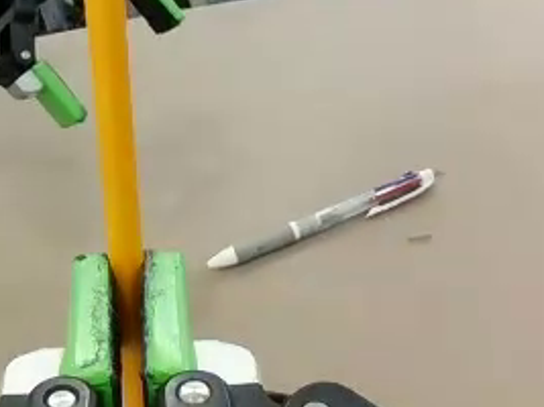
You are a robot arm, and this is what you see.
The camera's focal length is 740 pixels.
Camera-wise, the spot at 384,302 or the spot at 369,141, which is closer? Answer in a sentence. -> The spot at 384,302 sits closer.
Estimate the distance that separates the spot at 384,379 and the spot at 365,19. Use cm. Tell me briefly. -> Somewhere around 37.1 centimetres.
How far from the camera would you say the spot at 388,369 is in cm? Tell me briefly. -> Looks like 33.5 centimetres.
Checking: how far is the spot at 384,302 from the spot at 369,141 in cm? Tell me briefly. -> roughly 14.2 centimetres
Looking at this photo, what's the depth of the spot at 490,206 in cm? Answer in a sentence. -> I'd estimate 41.1 centimetres.
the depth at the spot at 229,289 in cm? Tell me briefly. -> Close to 39.1 centimetres.
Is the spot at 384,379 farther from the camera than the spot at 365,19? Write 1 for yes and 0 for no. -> 0
